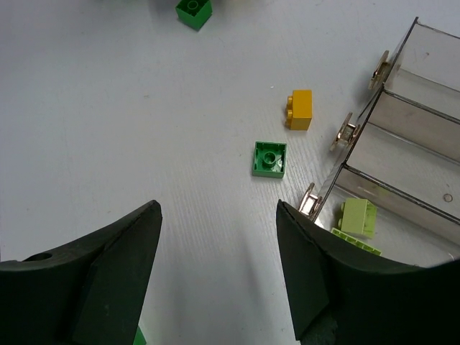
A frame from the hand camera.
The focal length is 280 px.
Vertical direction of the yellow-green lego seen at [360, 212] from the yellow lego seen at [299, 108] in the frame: down
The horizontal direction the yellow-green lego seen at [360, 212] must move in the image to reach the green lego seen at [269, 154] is left.
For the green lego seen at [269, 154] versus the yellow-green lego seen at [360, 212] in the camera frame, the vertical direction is up.
